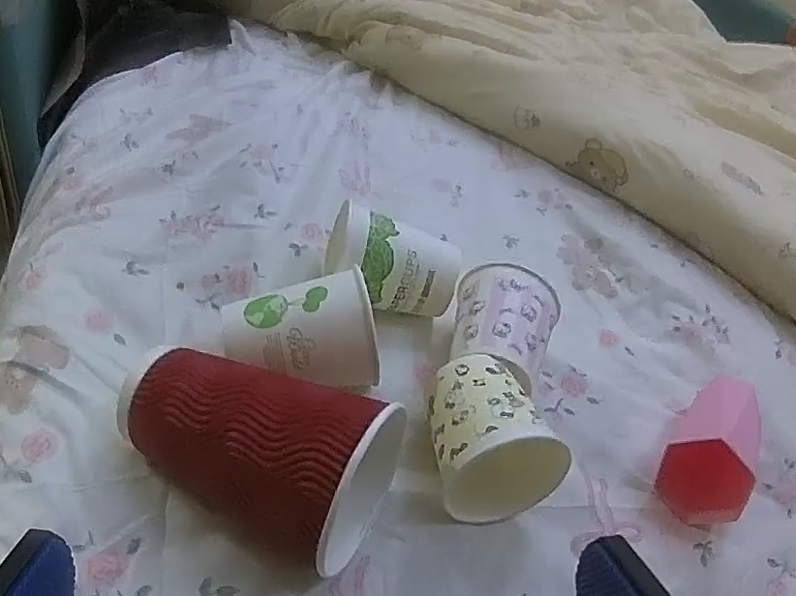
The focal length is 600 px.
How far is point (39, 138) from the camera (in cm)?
49.8
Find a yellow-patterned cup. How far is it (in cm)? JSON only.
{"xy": [500, 456], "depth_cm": 27.4}
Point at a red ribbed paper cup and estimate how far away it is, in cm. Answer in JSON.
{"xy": [284, 456], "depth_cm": 24.3}
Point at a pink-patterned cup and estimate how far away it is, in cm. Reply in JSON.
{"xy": [510, 312], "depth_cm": 33.8}
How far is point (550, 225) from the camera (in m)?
0.512
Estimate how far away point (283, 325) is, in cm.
31.8
